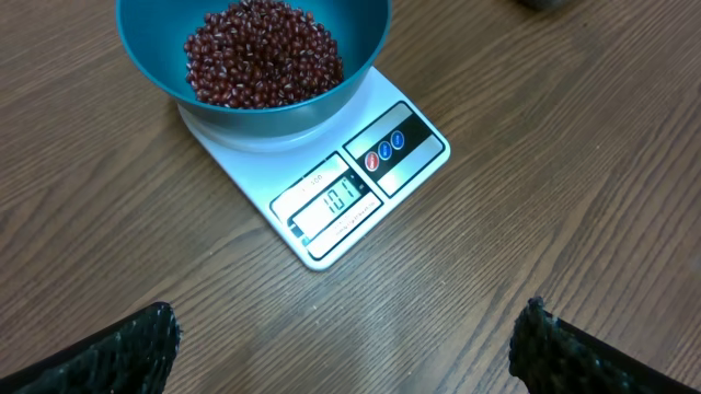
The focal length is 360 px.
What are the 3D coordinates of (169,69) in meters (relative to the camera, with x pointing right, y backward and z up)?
(-0.127, -0.245, 0.089)

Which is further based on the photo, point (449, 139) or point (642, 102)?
point (642, 102)

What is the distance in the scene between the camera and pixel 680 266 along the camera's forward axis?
0.287 meters

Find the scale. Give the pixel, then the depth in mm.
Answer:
[362,187], 272 mm

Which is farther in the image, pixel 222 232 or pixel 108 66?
pixel 108 66

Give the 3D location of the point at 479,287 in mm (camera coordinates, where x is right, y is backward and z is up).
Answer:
(97, -271, -68)

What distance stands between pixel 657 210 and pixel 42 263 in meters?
0.490

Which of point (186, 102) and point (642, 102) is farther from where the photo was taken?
point (642, 102)

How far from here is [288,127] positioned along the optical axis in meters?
0.225

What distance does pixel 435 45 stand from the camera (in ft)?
1.135

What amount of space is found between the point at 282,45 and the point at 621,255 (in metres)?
0.319

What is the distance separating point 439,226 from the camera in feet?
0.934

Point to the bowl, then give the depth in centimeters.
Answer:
[367,32], 25.6 centimeters

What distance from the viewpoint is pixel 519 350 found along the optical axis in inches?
3.85

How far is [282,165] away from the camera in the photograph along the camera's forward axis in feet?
0.881

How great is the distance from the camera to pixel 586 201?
0.987 feet

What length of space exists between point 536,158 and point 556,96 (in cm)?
7.4

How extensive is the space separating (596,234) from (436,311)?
0.152 meters

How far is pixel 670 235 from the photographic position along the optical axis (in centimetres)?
29.5
